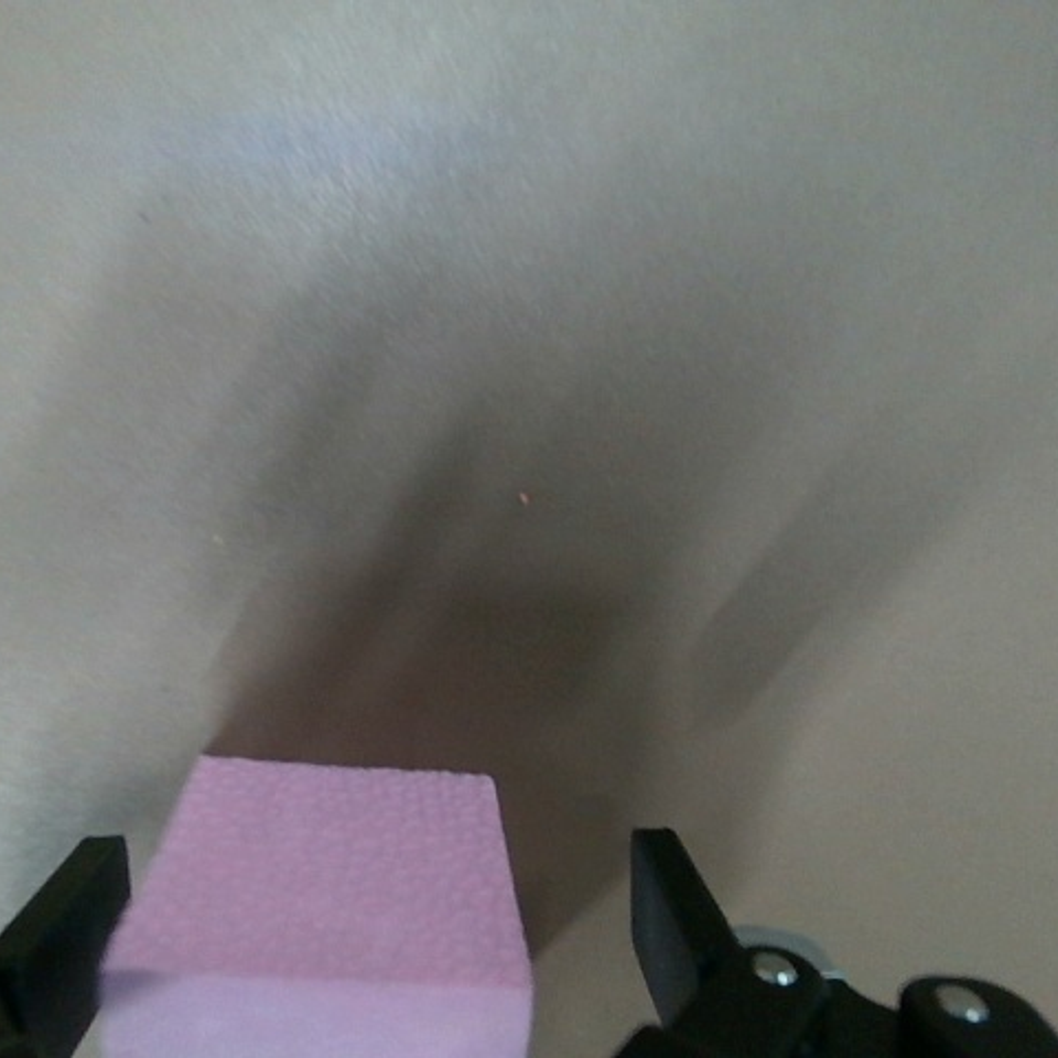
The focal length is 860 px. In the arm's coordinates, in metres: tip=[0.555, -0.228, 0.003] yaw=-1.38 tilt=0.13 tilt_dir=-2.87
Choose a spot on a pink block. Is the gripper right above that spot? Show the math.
Pink block: at (327, 891)
Going straight down, the gripper lands at: (382, 842)
Offset right in the picture ~ -0.007 m
Offset up in the picture ~ 0.013 m (as if seen from straight overhead; perspective puts the point's pixel below the landing spot)
Picture right, in the arm's axes = (cos(yaw), sin(yaw)) = (cos(-1.38), sin(-1.38)) = (0.190, -0.982)
Picture up, in the arm's axes = (-sin(yaw), cos(yaw)) = (0.982, 0.190)
Move = offset right * picture right + offset up * picture up = -0.007 * (0.190, -0.982) + 0.013 * (0.982, 0.190) = (0.011, 0.009) m
Goal = tip + move = (0.555, -0.228) + (0.011, 0.009) = (0.566, -0.219) m
Distance to move = sqrt(0.011**2 + 0.009**2) = 0.014 m
Lined up (within 0.02 m)? 0.014 < 0.02, so yes
